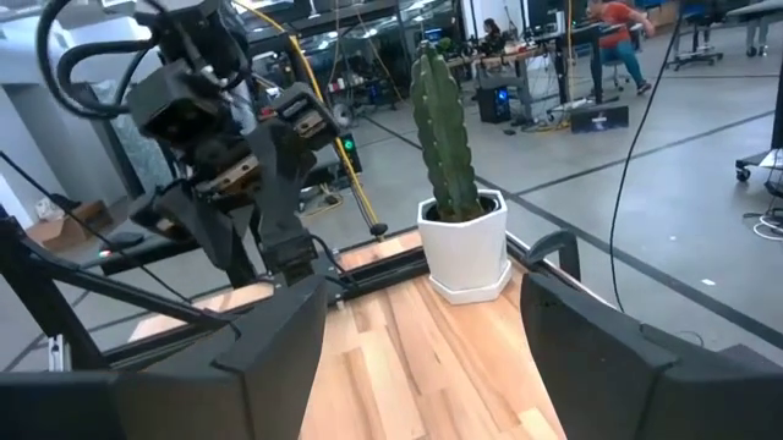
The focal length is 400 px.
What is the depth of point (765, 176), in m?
2.240
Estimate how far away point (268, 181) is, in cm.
29.3
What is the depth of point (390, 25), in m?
5.558
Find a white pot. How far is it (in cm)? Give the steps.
Position in the image: (469, 262)
Edges: (426, 255), (505, 241)
Size in pixels = √((505 - 426)² + (255 - 241)²) = 80 px
True size ≈ 11.7 cm
Distance = focal length × true size / size in pixels = 400 × 11.7 / 80 = 58.5 cm
